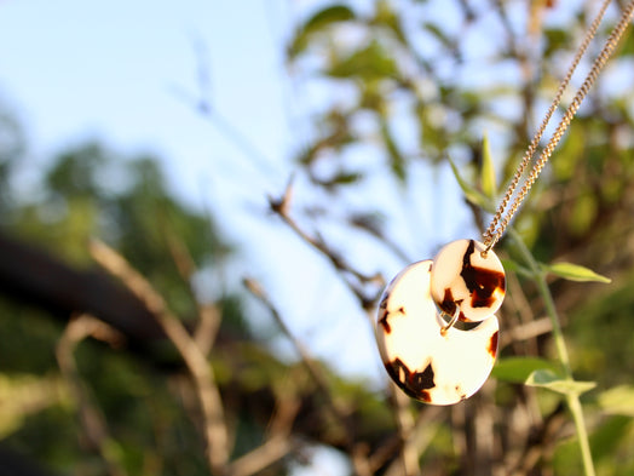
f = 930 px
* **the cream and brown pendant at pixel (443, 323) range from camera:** 281 mm.
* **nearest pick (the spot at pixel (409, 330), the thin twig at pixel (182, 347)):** The spot at pixel (409, 330).
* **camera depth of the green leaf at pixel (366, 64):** 471 mm.
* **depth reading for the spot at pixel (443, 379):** 276 mm.
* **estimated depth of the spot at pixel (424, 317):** 279 mm.
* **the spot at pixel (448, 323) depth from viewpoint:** 278 mm.
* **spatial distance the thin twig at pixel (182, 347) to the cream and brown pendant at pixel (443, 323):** 202 mm.
